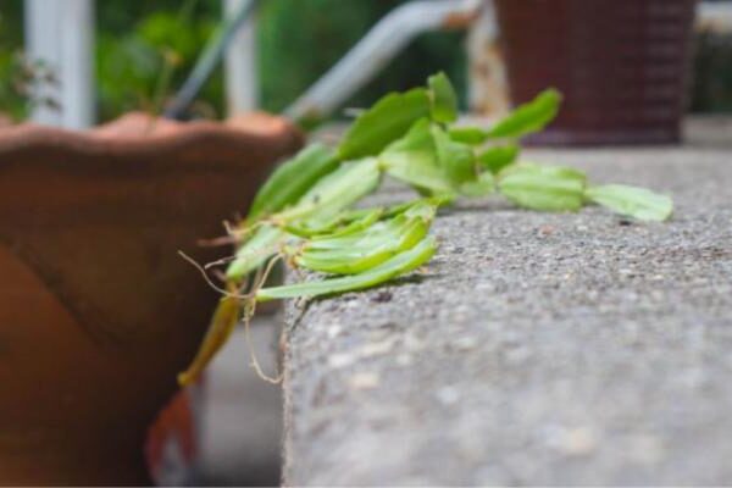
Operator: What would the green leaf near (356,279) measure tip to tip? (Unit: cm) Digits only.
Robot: 4.5
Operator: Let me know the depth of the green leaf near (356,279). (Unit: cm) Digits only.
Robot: 46.3
